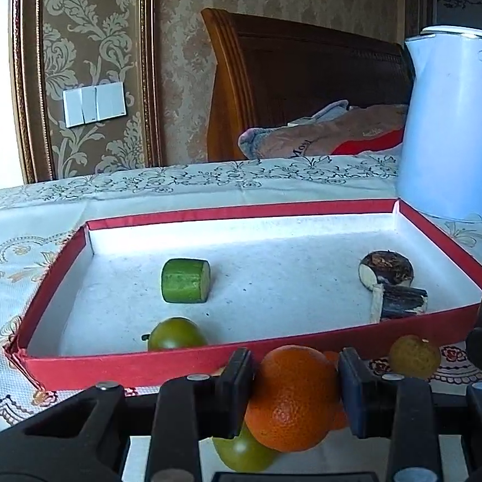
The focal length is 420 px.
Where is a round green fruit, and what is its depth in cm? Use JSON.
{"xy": [175, 334], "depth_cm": 22.7}
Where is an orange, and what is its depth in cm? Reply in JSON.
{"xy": [290, 407], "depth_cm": 12.9}
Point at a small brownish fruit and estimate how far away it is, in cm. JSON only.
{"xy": [414, 356], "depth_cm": 23.0}
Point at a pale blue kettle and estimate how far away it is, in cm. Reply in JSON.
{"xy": [465, 138], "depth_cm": 44.5}
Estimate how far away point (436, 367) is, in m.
0.23
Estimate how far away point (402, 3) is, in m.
2.39
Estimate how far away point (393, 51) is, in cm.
235.9
